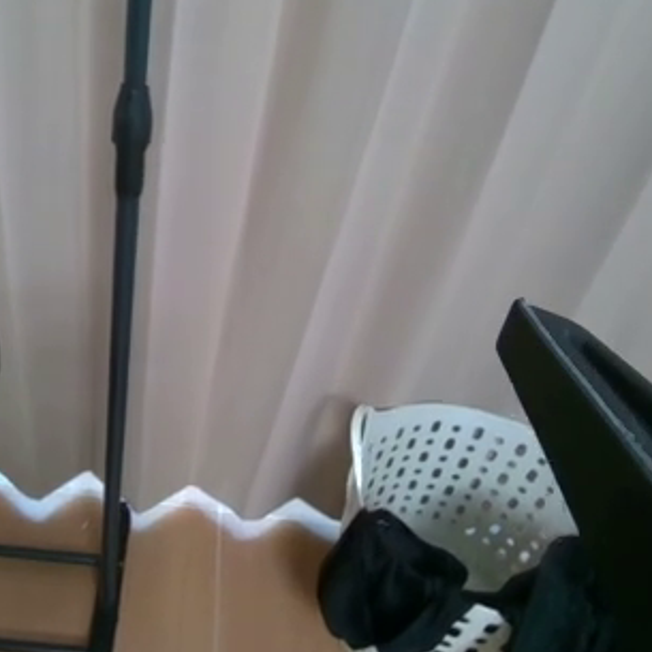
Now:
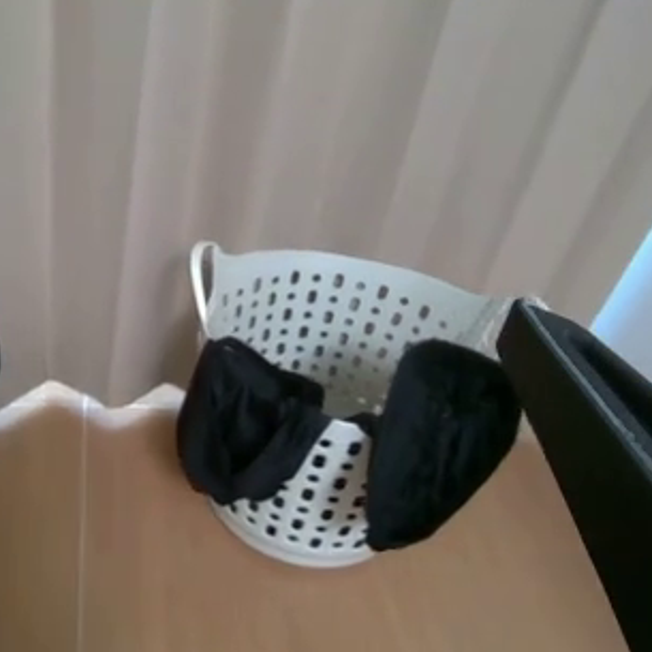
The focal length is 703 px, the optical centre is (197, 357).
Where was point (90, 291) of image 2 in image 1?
[244, 421]
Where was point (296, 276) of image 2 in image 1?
[436, 425]
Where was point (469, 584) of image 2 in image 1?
out of view
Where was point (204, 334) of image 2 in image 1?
[359, 501]
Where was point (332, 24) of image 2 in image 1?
[510, 232]
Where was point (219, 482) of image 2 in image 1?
[357, 632]
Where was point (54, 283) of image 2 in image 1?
[210, 406]
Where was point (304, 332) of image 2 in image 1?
[438, 473]
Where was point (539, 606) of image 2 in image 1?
out of view
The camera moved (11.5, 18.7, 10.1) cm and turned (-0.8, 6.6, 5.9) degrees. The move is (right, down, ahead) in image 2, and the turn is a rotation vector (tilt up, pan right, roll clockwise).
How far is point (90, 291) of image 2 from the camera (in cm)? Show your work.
Same point in image 1: (244, 421)
Lens distortion: small
Corrected for the turn = (244, 421) rotated by (0.8, -6.6, -5.9) degrees = (169, 410)
Shift in y = 410 - 291 = 119 px
Pixels from centre = 410 - 357 = 53 px
Depth = (focal length * move down - pixels from centre * move ahead) / shift = (703 * 18.7 - 53 * 10.1) / 119 = (13146.1 - 535.3) / 119 = 12610.8 / 119 = 106.0 cm
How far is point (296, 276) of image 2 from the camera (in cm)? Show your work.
Same point in image 1: (436, 425)
Lens distortion: small
Corrected for the turn = (436, 425) rotated by (0.8, -6.6, -5.9) degrees = (354, 393)
Shift in y = 393 - 276 = 117 px
Pixels from centre = 393 - 357 = 36 px
Depth = (focal length * move down - pixels from centre * move ahead) / shift = (703 * 18.7 - 36 * 10.1) / 117 = (13146.1 - 363.6) / 117 = 12782.5 / 117 = 109.3 cm
